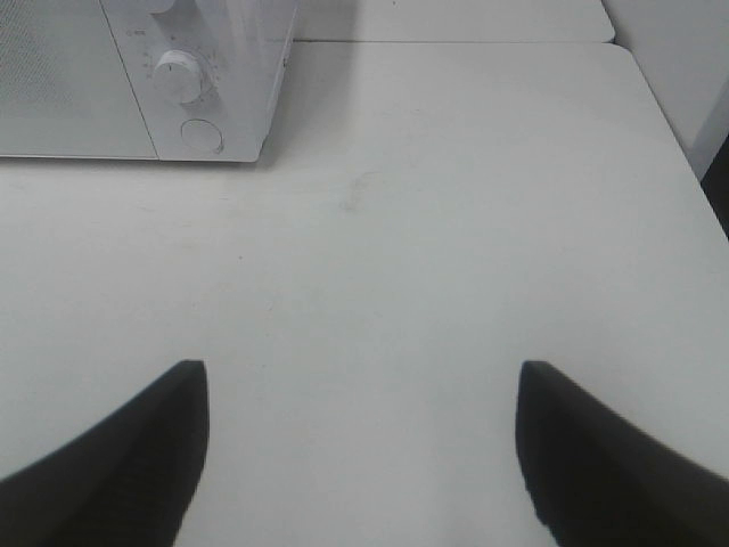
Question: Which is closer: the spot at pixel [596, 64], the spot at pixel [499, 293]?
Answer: The spot at pixel [499, 293]

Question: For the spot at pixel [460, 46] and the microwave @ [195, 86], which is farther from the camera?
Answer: The spot at pixel [460, 46]

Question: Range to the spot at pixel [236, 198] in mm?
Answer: 512 mm

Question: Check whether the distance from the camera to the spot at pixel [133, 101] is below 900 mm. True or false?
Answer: True

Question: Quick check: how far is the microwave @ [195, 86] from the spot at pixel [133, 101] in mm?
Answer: 70 mm

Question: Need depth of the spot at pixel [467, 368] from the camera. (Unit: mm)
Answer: 393 mm

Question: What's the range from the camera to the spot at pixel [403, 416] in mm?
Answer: 370 mm

